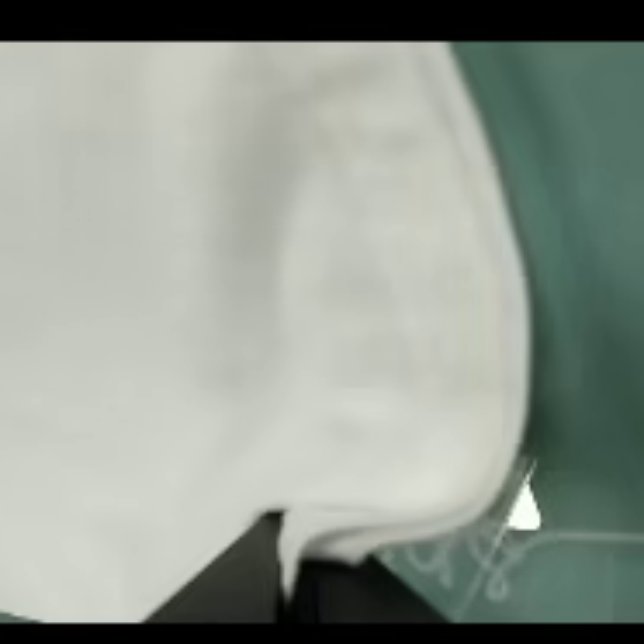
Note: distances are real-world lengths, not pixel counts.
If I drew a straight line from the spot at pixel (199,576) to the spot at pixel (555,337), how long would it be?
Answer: 7.9 cm
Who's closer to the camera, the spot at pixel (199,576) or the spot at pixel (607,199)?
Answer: The spot at pixel (607,199)
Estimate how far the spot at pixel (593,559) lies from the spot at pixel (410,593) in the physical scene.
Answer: 4.1 cm
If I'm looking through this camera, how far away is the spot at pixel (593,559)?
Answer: 15.7 cm
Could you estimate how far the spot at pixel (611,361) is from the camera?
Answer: 13.6 cm
